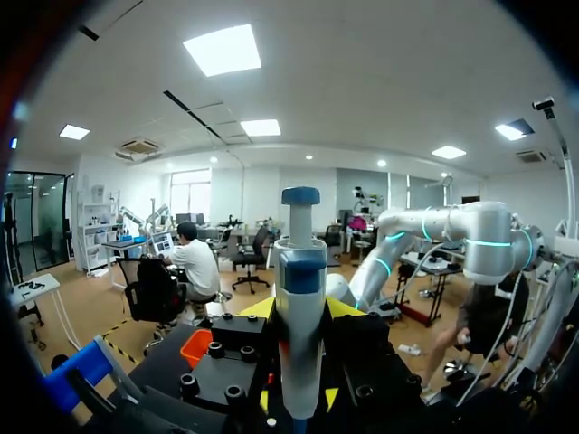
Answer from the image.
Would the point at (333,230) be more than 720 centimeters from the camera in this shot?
no
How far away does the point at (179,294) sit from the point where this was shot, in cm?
131.5 centimeters
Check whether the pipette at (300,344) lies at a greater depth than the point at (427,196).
no
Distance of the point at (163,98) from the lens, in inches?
58.4 inches
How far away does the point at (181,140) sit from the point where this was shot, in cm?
295.8 centimeters
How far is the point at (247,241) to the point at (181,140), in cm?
258.3 centimeters
